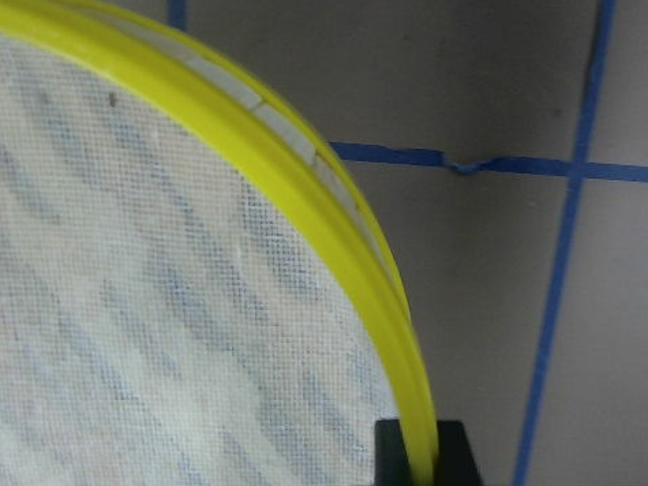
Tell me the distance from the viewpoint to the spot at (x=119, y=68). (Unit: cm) 10.7 cm
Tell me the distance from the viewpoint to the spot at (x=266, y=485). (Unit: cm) 19.0 cm
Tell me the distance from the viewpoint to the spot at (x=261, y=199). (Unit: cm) 15.7 cm
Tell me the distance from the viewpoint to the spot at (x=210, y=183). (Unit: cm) 16.0 cm
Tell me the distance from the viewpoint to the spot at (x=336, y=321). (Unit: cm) 16.3 cm
